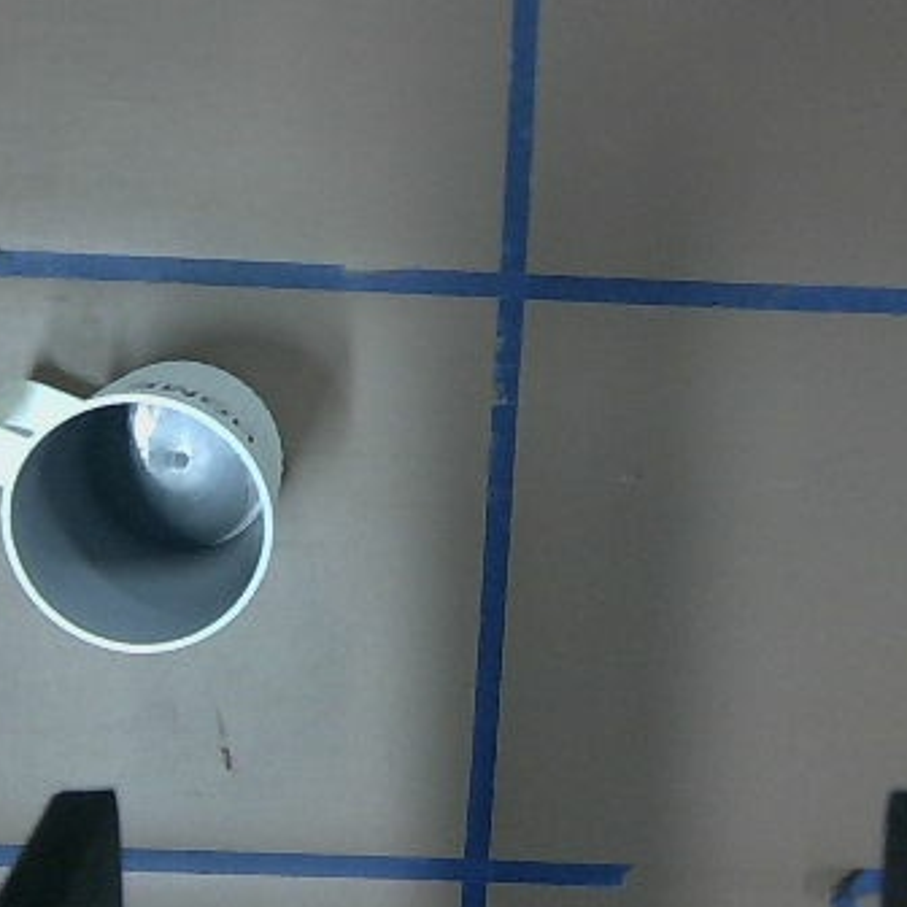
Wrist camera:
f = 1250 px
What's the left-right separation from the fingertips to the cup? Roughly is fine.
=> Left: 112 mm.
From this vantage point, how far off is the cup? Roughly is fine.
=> Roughly 484 mm.
